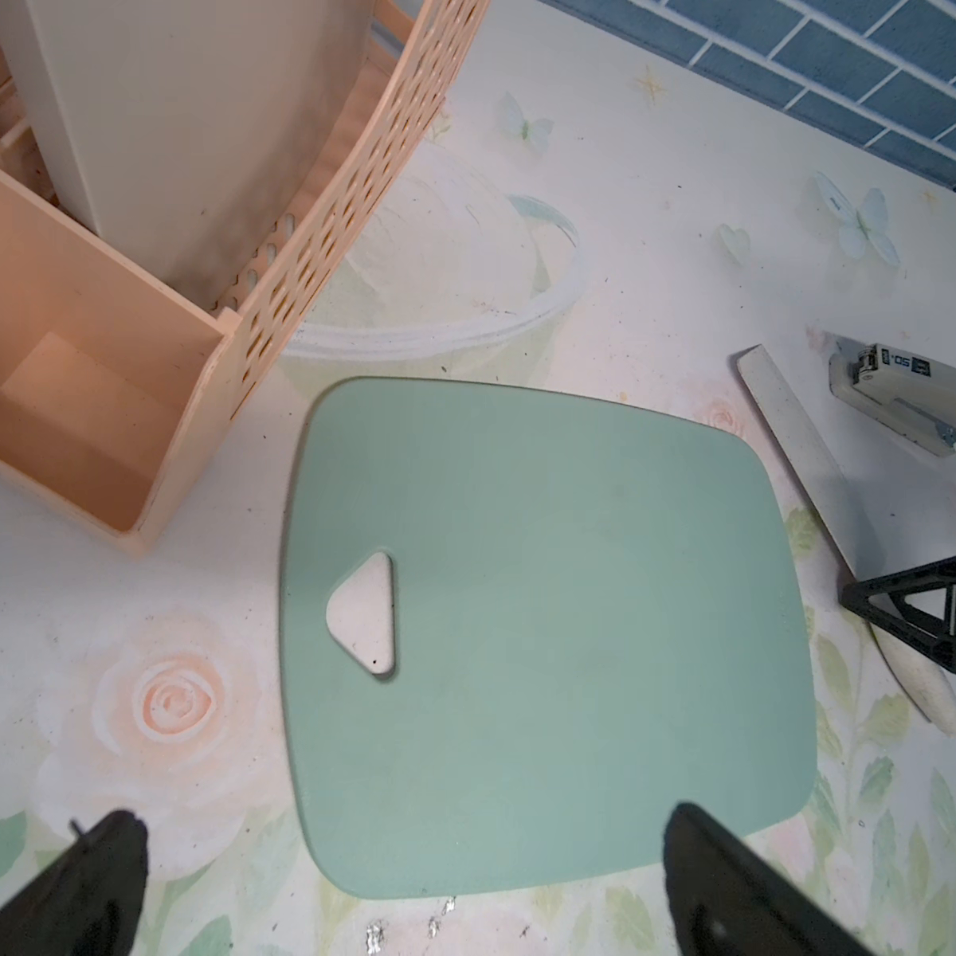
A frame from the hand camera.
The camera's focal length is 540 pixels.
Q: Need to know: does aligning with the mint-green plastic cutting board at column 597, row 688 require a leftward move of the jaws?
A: no
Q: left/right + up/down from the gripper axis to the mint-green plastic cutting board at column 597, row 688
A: right 105 mm, down 135 mm
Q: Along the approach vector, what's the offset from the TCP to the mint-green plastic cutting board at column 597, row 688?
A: 156 mm
